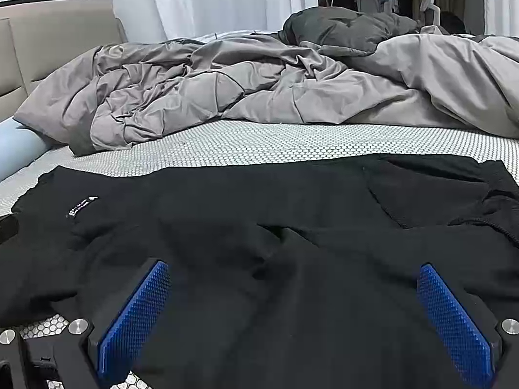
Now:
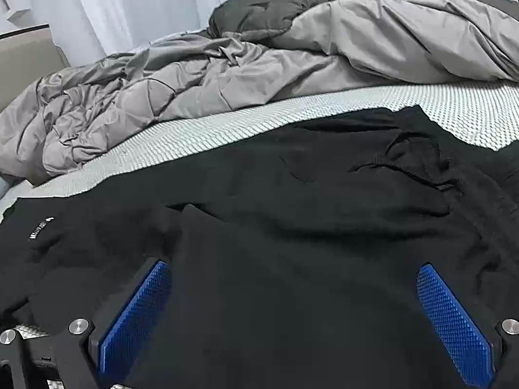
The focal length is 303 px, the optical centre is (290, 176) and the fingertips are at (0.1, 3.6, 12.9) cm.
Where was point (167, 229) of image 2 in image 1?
[267, 255]
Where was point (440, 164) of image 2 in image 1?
out of view
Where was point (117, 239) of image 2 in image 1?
[184, 248]
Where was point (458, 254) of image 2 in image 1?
out of view
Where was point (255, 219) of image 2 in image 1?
[362, 259]
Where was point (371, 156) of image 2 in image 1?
[464, 208]
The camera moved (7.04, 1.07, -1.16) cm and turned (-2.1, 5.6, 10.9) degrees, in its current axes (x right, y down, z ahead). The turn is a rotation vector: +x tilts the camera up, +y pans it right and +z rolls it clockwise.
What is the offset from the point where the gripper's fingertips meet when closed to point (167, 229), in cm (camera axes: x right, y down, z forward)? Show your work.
In image 1: (267, 255)
Lens distortion: too large to triangulate
Depth by eye ≈ 21.8 cm
Right of the camera ≈ -9.5 cm
Down from the camera ≈ 4.1 cm
Offset = (right, down, depth) − fingertips = (-9.5, 4.1, 21.8) − (0.1, 3.6, 12.9) = (-9.6, 0.5, 8.9) cm
Between the fingers? no
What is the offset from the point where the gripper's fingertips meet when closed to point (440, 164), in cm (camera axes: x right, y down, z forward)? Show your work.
In image 1: out of view, so can't triangulate
Depth by eye ≈ 25.2 cm
Right of the camera ≈ 13.7 cm
Down from the camera ≈ -1.1 cm
Offset = (right, down, depth) − fingertips = (13.7, -1.1, 25.2) − (0.1, 3.6, 12.9) = (13.6, -4.7, 12.3) cm
Between the fingers? no
